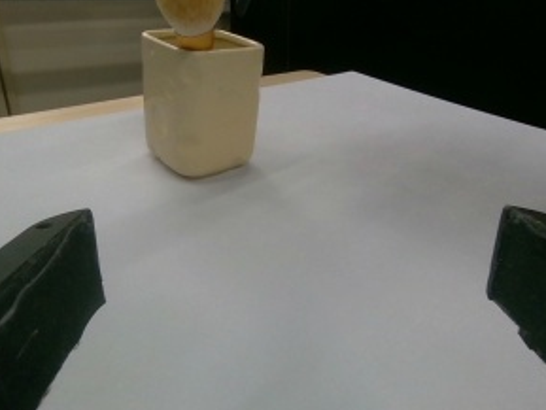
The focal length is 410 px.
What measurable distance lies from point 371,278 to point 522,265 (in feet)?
0.63

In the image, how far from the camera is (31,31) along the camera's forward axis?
1.29m

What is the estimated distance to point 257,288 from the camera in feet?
0.82

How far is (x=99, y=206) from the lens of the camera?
302 mm

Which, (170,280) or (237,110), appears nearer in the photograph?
(170,280)

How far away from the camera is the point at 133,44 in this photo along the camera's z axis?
1.56 metres

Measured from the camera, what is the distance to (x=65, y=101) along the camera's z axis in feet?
4.84

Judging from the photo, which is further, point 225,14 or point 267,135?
point 225,14

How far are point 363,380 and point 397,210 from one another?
17.6 cm

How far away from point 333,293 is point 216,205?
0.12m

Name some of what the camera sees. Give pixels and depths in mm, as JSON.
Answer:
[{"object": "cream cup", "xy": [201, 101], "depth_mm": 310}]

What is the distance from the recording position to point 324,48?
1374mm

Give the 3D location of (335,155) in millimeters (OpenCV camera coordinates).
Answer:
(64, -51, 428)

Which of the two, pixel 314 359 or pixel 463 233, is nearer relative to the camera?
pixel 314 359

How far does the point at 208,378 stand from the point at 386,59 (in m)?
1.16

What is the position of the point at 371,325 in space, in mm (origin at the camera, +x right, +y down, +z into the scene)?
(55, 68, 236)

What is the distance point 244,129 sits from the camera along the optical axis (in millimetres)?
355

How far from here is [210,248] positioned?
0.909ft
